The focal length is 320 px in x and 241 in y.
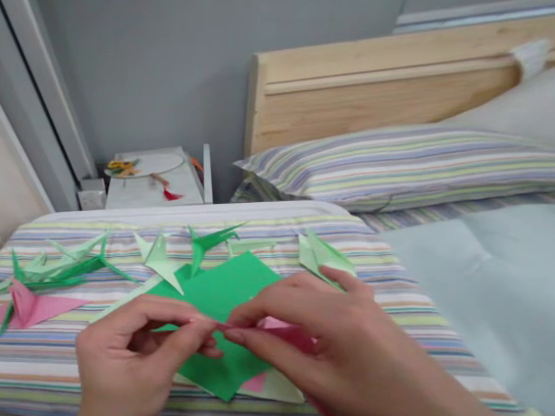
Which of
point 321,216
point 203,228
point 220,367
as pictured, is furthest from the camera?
point 321,216

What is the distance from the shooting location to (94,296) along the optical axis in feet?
0.960

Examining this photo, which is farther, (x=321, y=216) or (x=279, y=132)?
(x=279, y=132)

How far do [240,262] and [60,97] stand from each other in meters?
0.708

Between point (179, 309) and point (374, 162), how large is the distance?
0.742 m

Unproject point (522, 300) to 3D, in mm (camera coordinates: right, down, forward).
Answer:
(276, 154, 494)

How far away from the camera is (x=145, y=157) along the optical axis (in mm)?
1018

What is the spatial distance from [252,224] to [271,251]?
0.069 metres

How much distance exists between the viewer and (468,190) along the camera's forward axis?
0.926m

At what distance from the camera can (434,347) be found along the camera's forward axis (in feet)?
0.990

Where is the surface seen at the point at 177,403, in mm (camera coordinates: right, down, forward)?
(-71, 210, 224)

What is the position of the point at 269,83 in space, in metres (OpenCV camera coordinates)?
(-0.038, -0.453, 1.055)

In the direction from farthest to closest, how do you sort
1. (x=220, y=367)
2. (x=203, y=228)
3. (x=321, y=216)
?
1. (x=321, y=216)
2. (x=203, y=228)
3. (x=220, y=367)

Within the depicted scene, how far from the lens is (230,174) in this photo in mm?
1340

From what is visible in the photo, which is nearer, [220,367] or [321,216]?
[220,367]

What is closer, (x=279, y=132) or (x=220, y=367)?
(x=220, y=367)

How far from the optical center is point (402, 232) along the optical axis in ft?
2.394

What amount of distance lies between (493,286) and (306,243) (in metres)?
0.254

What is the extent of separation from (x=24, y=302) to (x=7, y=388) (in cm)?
10.5

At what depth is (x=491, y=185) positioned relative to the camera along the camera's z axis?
3.090ft

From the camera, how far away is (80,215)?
1.495ft

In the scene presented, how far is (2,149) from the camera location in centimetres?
47.7

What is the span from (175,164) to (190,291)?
28.56 inches
